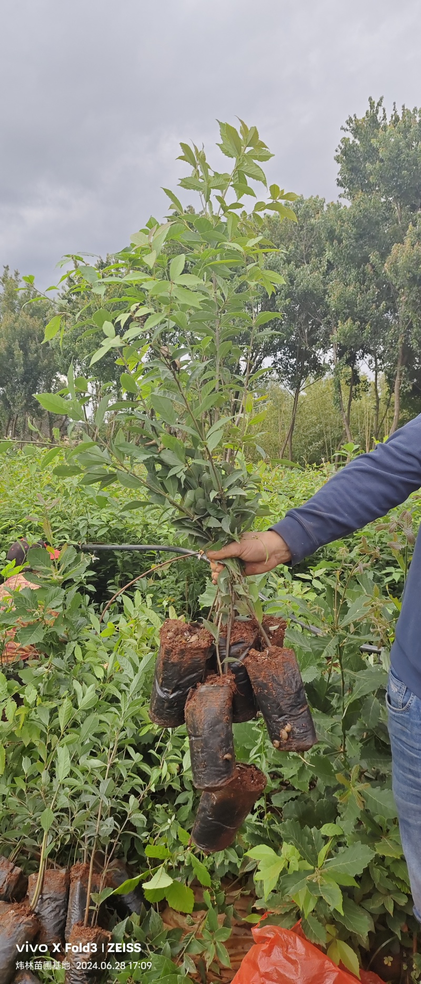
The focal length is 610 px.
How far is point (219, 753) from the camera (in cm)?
97.7
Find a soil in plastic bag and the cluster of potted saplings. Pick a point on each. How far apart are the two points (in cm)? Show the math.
Soil in plastic bag: pixel (211, 731), depth ~ 97.3 cm
Cluster of potted saplings: pixel (222, 703), depth ~ 98.5 cm
Offset in the image plane ~ 4.4 cm
Depth offset = 98.5 - 97.3 = 1.2 cm
Total distance = sqrt(offset in the image plane**2 + depth offset**2) = sqrt(4.4**2 + 1.2**2) = 4.6 cm
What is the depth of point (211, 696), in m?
0.993
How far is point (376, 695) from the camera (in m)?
1.211
